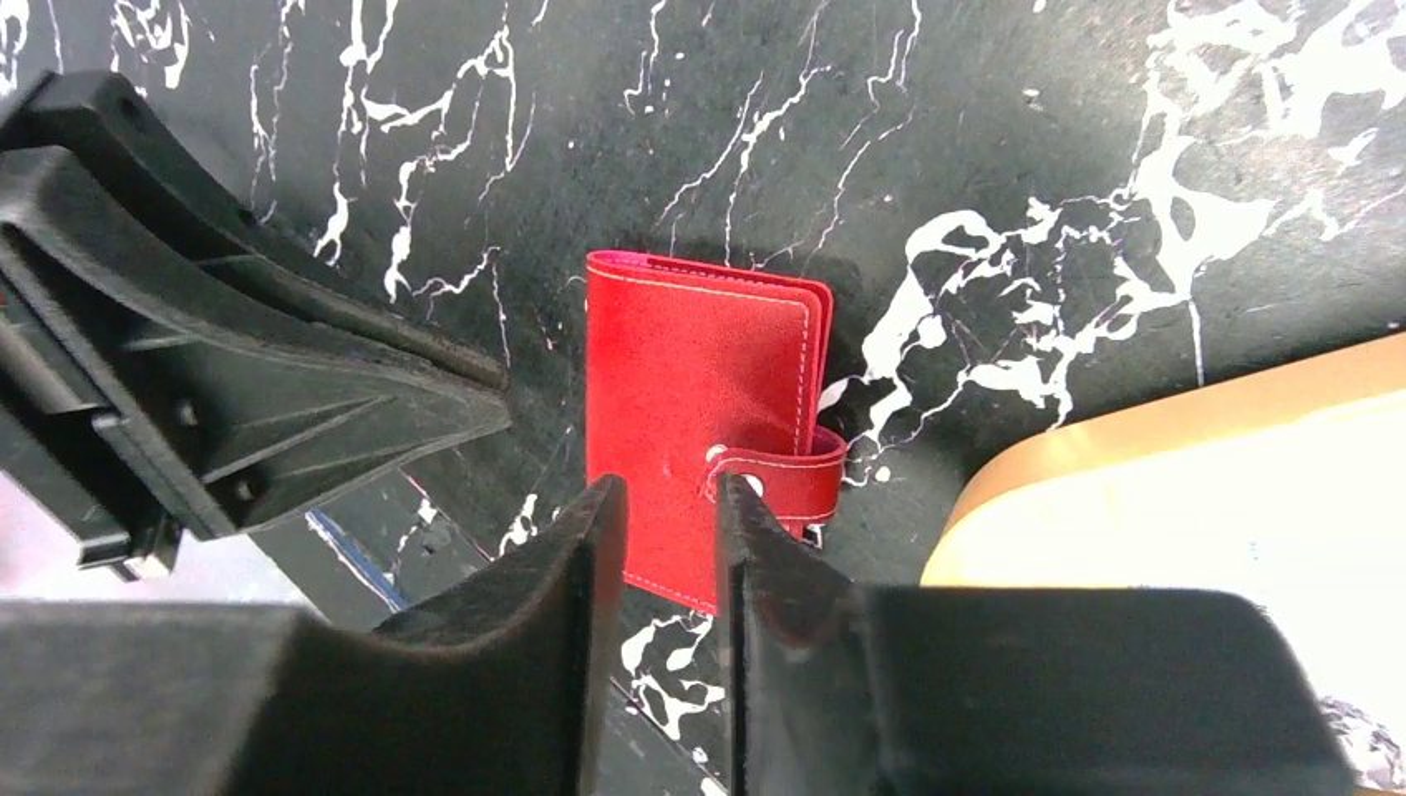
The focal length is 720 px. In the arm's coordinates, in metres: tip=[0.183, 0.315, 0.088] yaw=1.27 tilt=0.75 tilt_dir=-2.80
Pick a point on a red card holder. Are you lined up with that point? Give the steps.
Red card holder: pixel (705, 332)
Where the gripper would land if lowered vertically: (766, 421)
Offset right in the image ~ -0.019 m
Offset up in the image ~ 0.023 m
Image right, in the arm's axes = (cos(yaw), sin(yaw)) = (cos(1.27), sin(1.27)) = (0.296, 0.955)
Image up, in the arm's axes = (-sin(yaw), cos(yaw)) = (-0.955, 0.296)
Move = offset right * image right + offset up * image up = -0.019 * (0.296, 0.955) + 0.023 * (-0.955, 0.296) = (-0.028, -0.011) m
New position = tip + move = (0.183, 0.315) + (-0.028, -0.011) = (0.155, 0.304) m
Distance to move = sqrt((-0.028)**2 + (-0.011)**2) = 0.030 m
Lined up (within 0.02 m)? 0.030 >= 0.02, so no
